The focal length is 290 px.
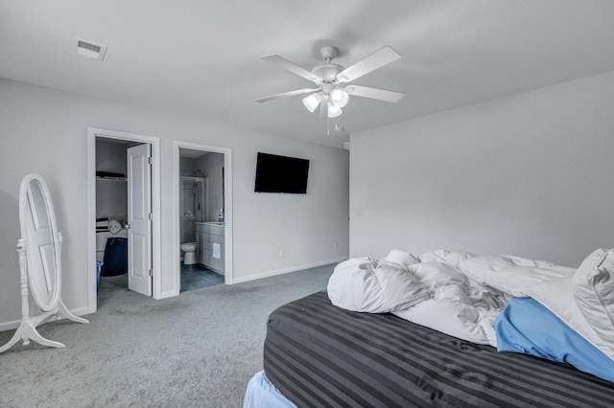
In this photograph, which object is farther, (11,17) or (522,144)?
(522,144)

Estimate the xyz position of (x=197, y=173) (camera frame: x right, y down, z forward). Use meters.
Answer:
(-2.42, -0.67, 6.38)

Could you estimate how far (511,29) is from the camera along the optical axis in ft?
6.38

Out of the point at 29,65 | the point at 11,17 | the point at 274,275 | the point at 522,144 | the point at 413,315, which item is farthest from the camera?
the point at 274,275

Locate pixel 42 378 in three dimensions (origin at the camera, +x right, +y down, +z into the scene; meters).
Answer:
(-1.81, 1.20, 1.98)

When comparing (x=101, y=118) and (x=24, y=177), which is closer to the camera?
(x=24, y=177)

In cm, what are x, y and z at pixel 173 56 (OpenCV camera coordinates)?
(-107, -117, 231)

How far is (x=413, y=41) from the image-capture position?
211 centimetres

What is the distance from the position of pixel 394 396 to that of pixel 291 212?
417 cm

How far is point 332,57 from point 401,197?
2450 mm

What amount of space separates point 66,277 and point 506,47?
456 cm

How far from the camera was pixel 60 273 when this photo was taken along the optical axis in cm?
285

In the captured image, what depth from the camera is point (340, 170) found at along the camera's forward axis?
5.91 m

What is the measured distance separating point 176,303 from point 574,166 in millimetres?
4472

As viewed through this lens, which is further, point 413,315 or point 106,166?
point 106,166

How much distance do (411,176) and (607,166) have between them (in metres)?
1.90

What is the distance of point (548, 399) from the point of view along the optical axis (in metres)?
0.83

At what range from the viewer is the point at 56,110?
9.71ft

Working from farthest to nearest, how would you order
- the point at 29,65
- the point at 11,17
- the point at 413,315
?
the point at 29,65, the point at 11,17, the point at 413,315

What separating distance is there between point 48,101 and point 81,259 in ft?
5.44

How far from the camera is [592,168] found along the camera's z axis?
2.71 m

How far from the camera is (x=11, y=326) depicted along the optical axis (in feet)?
9.00

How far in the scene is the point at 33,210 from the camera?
2.62m
